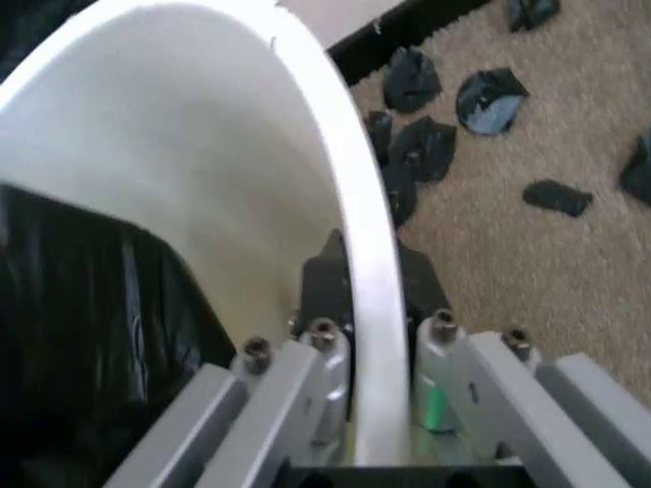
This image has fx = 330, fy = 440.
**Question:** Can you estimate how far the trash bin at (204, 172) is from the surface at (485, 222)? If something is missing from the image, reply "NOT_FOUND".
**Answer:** About 27.8 cm, straight-line.

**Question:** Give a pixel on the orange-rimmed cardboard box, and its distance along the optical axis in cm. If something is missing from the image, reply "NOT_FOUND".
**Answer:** NOT_FOUND

